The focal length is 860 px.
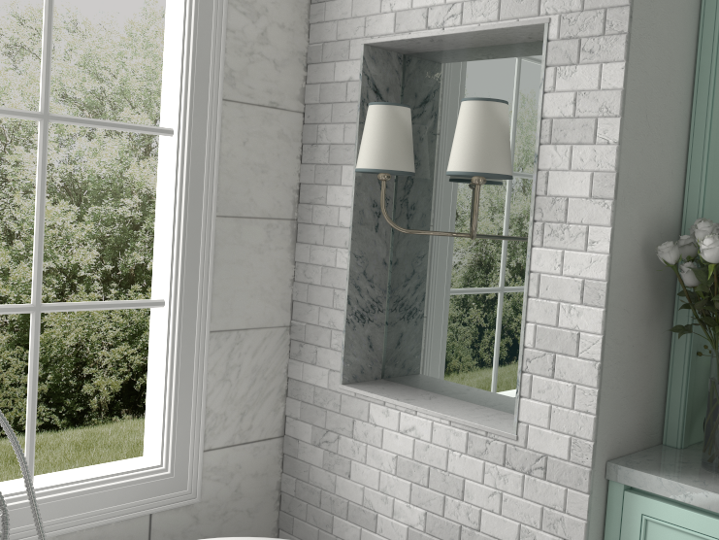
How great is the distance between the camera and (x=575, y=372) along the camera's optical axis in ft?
7.05

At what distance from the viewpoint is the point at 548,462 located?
221 centimetres

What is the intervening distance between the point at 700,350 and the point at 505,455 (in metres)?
0.62

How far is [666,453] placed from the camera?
2277 mm

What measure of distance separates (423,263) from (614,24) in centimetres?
101

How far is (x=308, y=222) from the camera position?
2911mm

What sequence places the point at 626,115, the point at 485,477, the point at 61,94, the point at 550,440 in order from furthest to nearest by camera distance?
the point at 61,94
the point at 485,477
the point at 550,440
the point at 626,115

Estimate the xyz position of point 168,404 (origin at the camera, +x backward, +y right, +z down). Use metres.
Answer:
(-2.68, -0.58, 0.41)

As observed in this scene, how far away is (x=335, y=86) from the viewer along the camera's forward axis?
2.80 m

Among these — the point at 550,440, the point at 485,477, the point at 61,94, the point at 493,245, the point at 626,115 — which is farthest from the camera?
the point at 61,94

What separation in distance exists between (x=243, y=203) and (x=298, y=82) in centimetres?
46

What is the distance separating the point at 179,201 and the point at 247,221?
0.26 m

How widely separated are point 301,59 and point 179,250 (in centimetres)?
77

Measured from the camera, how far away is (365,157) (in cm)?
253

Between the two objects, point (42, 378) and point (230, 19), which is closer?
point (230, 19)

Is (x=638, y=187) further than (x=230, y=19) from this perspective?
No

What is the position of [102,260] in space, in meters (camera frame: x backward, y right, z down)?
(-8.00, -2.35, -0.09)

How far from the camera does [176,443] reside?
8.90 ft

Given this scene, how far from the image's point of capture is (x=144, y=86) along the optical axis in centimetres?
809

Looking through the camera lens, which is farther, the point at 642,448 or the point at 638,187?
the point at 642,448

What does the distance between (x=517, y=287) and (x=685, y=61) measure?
0.78 meters

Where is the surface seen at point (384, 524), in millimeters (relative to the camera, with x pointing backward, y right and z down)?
(-2652, 78, 782)

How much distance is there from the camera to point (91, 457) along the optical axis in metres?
8.14
